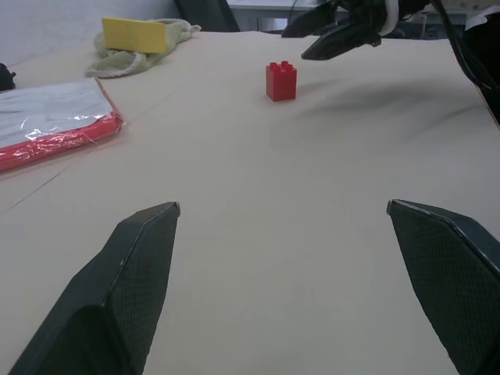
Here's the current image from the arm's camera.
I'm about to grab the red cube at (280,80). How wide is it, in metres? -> Approximately 0.040 metres.
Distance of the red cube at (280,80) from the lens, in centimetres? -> Approximately 38.5 centimetres.
